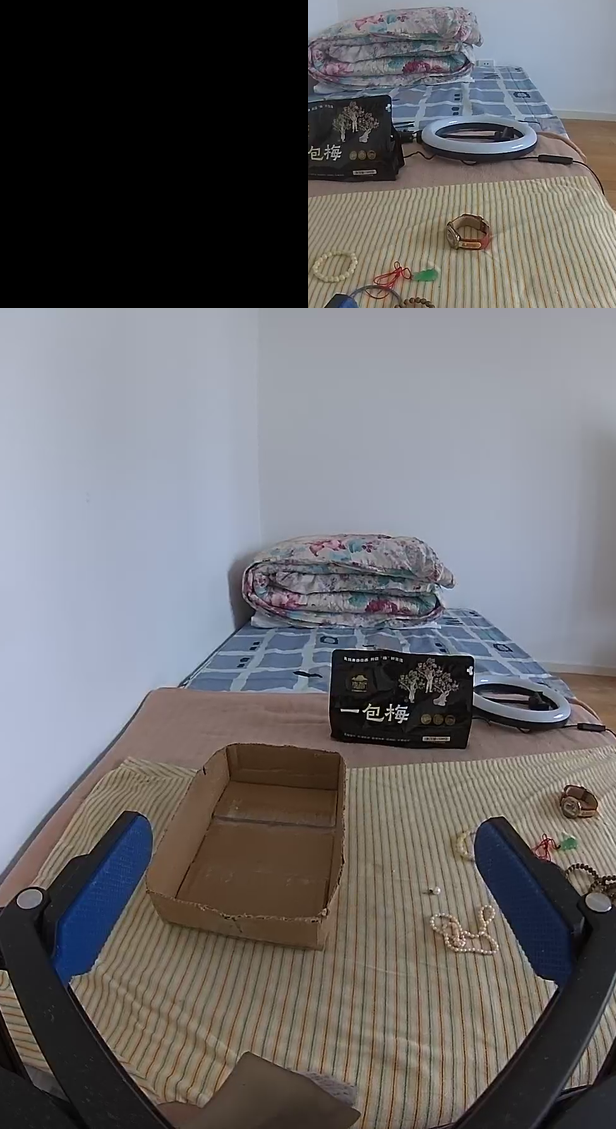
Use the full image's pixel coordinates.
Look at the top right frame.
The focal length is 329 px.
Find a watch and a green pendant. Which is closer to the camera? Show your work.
Watch: pixel (469, 233), depth ≈ 45.7 cm
Green pendant: pixel (426, 274), depth ≈ 38.4 cm
Comparison: 38.4 < 45.7
Closer: green pendant
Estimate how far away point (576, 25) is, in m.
1.580
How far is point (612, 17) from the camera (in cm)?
154.4
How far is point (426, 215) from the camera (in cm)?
48.8
